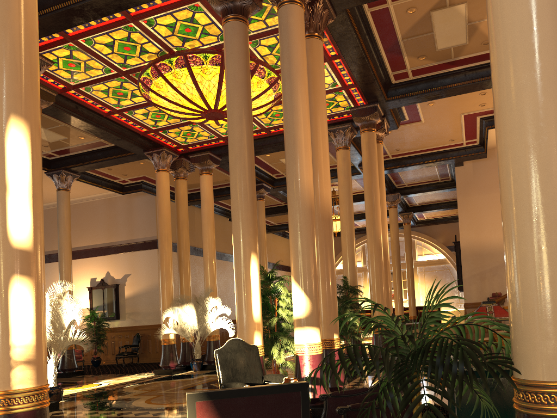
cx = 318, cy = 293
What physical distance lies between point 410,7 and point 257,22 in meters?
2.54

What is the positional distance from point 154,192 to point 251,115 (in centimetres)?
1140

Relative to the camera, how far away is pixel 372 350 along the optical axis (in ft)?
7.45

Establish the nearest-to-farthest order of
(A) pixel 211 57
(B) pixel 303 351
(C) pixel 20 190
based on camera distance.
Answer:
(C) pixel 20 190
(B) pixel 303 351
(A) pixel 211 57

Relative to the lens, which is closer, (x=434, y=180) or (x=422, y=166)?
(x=422, y=166)

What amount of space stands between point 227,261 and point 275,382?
17.3 metres

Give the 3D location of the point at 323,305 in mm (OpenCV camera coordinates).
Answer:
(119, 175, 6755)

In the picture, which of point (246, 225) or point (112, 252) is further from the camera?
point (112, 252)

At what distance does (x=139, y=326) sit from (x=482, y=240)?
1216 cm

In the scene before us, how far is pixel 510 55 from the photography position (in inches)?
81.6

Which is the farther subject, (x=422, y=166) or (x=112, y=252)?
(x=112, y=252)

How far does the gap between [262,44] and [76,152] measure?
285 inches

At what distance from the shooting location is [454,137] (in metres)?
13.9

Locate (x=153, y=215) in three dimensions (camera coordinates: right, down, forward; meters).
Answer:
(-5.81, -2.76, 16.84)

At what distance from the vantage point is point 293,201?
238 inches

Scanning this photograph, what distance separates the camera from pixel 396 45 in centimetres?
885

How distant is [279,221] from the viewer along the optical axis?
2432cm

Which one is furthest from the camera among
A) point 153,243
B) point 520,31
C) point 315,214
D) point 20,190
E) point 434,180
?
point 434,180

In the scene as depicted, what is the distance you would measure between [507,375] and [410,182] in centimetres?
1730

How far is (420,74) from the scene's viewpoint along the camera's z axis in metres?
10.0

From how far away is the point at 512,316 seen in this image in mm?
2122

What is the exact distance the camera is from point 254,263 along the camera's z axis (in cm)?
631

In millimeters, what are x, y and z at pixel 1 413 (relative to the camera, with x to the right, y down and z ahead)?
(-1952, 749, 2952)
